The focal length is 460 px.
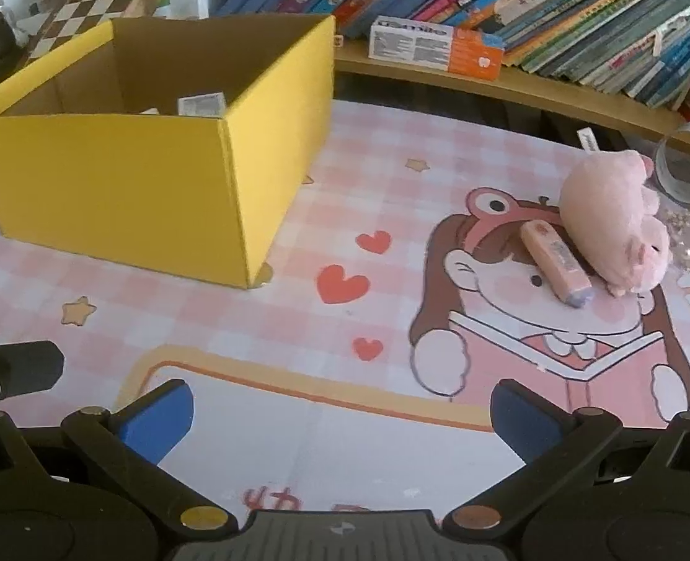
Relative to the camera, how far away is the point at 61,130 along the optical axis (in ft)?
0.731

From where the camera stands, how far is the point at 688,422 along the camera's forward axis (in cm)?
7.0

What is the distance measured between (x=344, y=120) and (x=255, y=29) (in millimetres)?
132

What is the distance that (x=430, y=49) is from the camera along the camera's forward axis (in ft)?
1.476

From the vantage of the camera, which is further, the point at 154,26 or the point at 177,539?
the point at 154,26

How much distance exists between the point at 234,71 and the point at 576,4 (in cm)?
39.0

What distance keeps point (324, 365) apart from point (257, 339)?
44 mm

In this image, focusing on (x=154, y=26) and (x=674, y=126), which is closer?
(x=154, y=26)

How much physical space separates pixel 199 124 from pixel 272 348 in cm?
13.1

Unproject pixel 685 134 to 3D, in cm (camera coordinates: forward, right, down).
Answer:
(39.8, 38.5, -16.2)

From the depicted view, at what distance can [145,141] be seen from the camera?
21.9 cm

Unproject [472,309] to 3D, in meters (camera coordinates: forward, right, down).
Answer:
(0.289, 0.082, 0.019)

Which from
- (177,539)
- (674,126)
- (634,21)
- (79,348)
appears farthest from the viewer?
(674,126)

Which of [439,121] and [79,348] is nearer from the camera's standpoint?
[79,348]

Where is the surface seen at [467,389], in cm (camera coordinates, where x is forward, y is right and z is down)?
(25.0, 6.9, 6.1)

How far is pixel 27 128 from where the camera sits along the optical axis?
0.225m

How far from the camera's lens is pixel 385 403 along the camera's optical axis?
243 mm

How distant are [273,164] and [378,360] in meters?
0.139

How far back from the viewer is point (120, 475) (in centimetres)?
6.3

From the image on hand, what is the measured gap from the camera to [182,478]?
8.14 inches

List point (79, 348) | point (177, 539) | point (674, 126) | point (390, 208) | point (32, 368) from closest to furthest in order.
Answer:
point (177, 539) → point (32, 368) → point (79, 348) → point (390, 208) → point (674, 126)

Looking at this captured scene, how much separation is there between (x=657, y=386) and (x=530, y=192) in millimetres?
203

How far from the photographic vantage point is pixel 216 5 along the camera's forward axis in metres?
0.503
